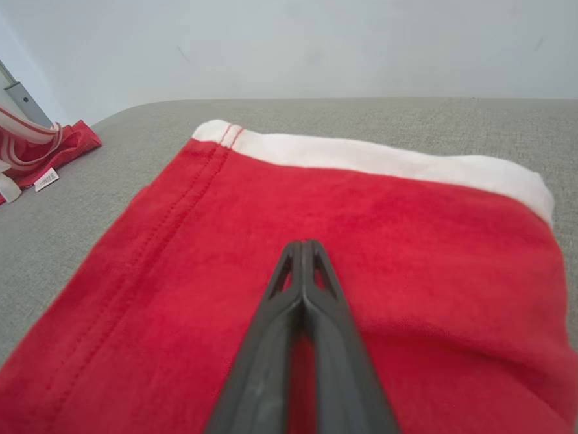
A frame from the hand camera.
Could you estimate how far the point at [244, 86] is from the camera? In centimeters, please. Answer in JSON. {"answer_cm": 55.5}
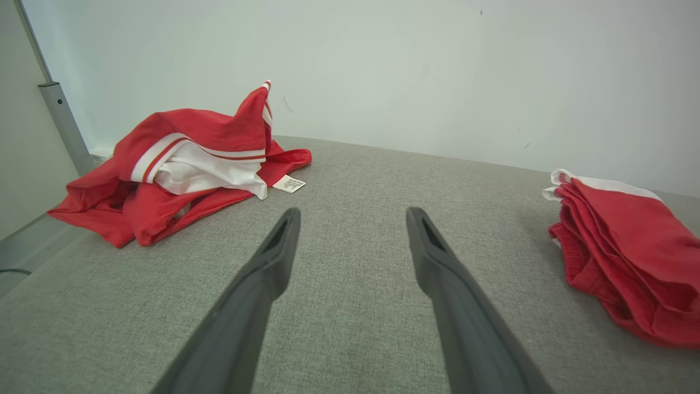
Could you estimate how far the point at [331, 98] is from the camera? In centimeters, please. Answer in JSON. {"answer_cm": 59.2}
